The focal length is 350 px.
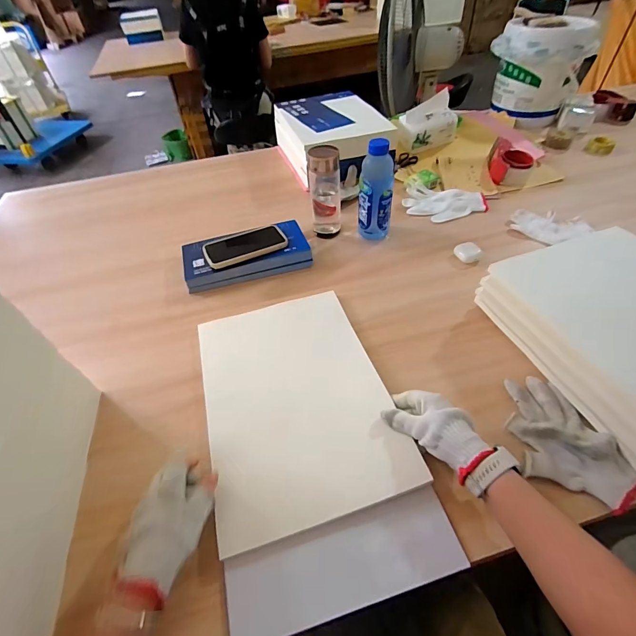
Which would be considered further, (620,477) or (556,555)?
(620,477)

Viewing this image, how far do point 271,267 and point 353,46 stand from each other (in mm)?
2133

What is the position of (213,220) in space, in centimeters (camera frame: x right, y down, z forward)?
(-26.5, -24.6, 88.1)

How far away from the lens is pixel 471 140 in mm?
1017

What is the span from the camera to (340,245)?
790 mm

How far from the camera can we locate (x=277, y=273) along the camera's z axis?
2.399ft

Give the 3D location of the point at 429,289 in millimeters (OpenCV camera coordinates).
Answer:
(216, -55, 681)

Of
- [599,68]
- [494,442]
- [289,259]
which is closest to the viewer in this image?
[494,442]

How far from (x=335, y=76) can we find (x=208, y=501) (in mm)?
2571

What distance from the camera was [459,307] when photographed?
634 millimetres

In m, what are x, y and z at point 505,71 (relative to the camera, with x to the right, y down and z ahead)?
(0.587, -0.774, 1.095)

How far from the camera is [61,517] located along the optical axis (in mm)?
397

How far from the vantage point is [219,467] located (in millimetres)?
464

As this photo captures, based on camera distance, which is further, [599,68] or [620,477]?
[599,68]

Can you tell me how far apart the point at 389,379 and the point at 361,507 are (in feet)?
0.658

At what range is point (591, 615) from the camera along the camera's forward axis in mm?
295

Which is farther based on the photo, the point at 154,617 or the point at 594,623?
the point at 154,617

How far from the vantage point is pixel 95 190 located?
96.1cm

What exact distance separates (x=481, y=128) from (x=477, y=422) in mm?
950

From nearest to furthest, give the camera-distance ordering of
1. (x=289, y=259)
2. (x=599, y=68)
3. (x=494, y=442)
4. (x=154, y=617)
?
(x=154, y=617) < (x=494, y=442) < (x=289, y=259) < (x=599, y=68)

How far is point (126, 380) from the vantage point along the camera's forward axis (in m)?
0.568

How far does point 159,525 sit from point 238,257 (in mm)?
485

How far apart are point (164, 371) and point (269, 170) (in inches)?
28.14
